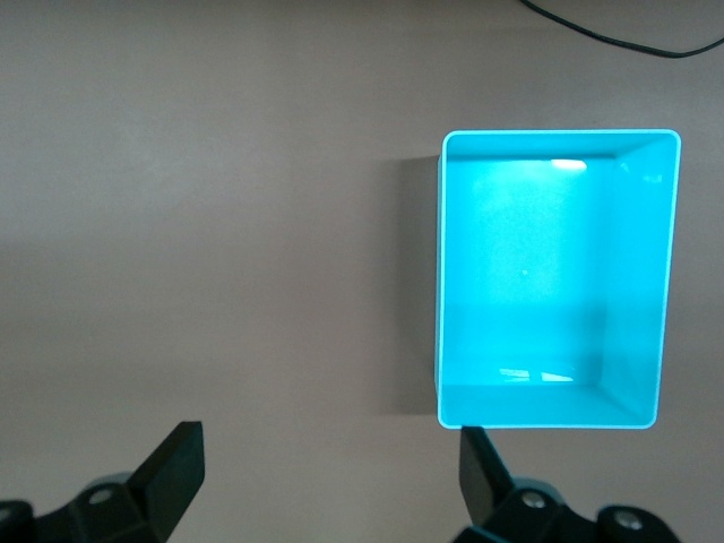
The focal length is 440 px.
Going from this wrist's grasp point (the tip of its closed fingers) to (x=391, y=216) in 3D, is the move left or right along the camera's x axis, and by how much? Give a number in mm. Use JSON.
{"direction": "right", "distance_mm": 45}

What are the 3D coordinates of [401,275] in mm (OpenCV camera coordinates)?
(47, 3, 567)

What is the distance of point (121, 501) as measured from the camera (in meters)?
0.105

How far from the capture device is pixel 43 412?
60.7 cm

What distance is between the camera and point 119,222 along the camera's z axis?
56.5cm

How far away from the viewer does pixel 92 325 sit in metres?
0.587

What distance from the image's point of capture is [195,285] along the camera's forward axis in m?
0.575

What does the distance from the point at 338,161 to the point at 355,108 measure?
6.7 centimetres

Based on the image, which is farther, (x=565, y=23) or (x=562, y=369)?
(x=562, y=369)

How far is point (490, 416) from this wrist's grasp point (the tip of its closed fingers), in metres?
0.389

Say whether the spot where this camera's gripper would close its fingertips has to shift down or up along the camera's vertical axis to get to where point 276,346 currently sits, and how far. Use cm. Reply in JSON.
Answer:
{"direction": "down", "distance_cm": 3.8}

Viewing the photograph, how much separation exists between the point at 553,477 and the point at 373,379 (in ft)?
0.945

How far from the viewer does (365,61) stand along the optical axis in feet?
1.736

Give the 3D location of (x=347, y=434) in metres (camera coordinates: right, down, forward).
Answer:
(-0.023, 0.223, 0.602)

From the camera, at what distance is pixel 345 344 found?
1.911 feet

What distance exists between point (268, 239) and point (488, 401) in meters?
0.344

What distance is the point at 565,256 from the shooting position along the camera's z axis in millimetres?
558

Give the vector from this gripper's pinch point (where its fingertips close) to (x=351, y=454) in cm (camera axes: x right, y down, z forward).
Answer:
(-0.8, 19.1, 44.2)

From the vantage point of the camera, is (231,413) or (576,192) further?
(231,413)

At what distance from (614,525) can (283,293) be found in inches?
19.99

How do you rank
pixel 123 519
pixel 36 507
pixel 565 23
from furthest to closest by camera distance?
pixel 36 507 > pixel 565 23 > pixel 123 519

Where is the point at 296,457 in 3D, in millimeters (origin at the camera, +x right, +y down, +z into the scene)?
(-95, 257, 608)

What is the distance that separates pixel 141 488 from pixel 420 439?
534 millimetres

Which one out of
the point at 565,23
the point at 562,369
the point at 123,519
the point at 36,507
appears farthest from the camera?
the point at 36,507

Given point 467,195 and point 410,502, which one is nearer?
point 467,195

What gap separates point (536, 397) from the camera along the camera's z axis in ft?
1.798

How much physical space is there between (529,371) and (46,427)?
0.674 m
